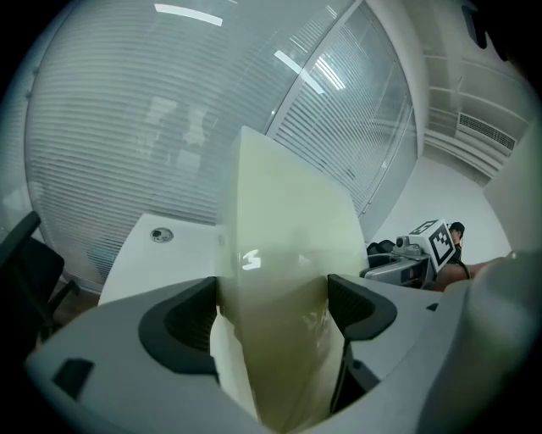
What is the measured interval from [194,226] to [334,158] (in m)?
0.71

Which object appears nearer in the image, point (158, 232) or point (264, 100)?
point (158, 232)

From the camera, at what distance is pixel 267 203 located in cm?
8.5

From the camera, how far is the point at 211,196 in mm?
449

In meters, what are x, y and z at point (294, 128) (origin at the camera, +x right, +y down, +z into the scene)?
(0.088, -0.344, 0.437)

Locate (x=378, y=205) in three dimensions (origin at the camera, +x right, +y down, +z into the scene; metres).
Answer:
(1.149, -0.118, 1.148)

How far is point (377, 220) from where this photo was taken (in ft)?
4.57

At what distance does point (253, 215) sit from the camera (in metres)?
0.08

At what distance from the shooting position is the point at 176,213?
41.9cm

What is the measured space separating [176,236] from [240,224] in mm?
374

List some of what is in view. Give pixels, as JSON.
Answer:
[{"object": "blinds", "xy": [102, 143]}]

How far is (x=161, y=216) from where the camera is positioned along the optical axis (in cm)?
35.3

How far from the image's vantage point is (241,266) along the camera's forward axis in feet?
0.21

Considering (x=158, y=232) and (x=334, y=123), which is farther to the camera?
(x=334, y=123)

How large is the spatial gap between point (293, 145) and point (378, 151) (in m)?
0.75

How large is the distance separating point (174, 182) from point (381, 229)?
2.40 meters

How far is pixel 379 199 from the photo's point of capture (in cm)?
109.7

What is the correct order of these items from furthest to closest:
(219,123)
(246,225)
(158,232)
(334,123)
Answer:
(334,123)
(219,123)
(158,232)
(246,225)
